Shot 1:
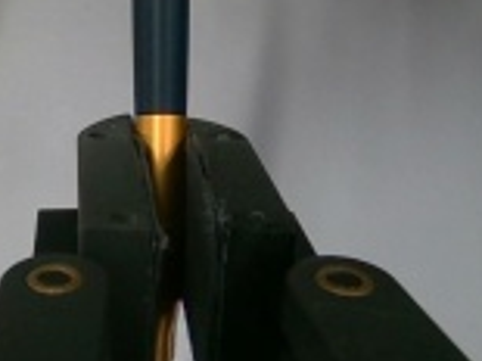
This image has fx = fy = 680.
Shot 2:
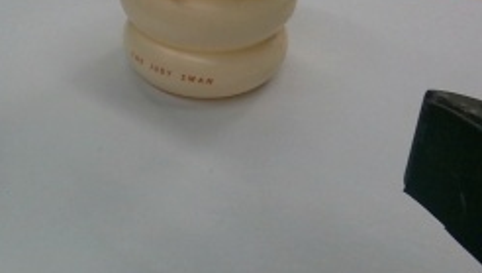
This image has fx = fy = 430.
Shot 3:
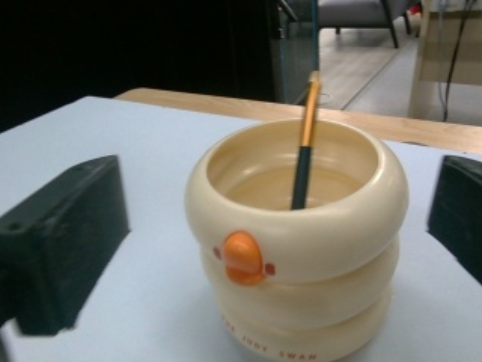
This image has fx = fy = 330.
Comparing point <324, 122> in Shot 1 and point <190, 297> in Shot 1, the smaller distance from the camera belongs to point <190, 297> in Shot 1.
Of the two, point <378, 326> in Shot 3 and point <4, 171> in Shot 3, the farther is point <4, 171> in Shot 3.
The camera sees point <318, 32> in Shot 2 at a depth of 32.1 cm.
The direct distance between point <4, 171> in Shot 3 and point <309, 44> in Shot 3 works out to 173.7 cm.
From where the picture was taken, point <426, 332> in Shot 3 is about 16.9 cm away.
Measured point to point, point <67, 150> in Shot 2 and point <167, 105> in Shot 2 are 6.3 cm apart.
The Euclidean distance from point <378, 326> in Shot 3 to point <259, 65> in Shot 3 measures 140.4 cm.
